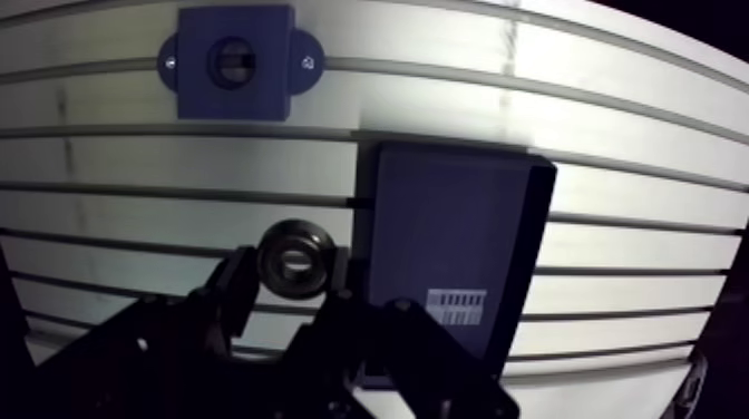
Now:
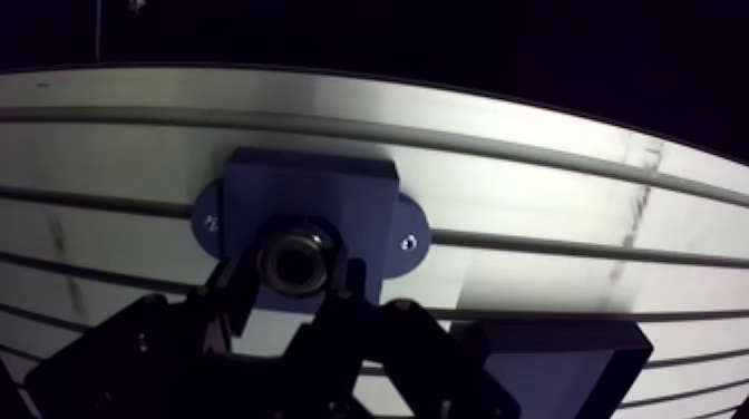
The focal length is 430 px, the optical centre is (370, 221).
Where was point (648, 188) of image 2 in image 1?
[514, 23]
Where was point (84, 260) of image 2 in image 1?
[79, 118]
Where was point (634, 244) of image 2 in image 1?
[514, 73]
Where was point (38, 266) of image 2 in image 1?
[43, 135]
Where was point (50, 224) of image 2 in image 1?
[57, 92]
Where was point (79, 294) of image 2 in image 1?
[72, 154]
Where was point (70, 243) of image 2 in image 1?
[71, 106]
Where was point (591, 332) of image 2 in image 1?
[489, 152]
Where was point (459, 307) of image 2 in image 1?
[361, 128]
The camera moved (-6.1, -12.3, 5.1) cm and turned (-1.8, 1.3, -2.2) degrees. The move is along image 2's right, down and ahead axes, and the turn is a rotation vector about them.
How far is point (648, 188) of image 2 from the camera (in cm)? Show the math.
Match in image 1: (514, 23)
Lens distortion: too large to triangulate
Depth ≈ 20.9 cm
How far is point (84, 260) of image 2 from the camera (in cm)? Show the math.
Match in image 1: (79, 118)
Lens distortion: too large to triangulate
Depth ≈ 21.7 cm
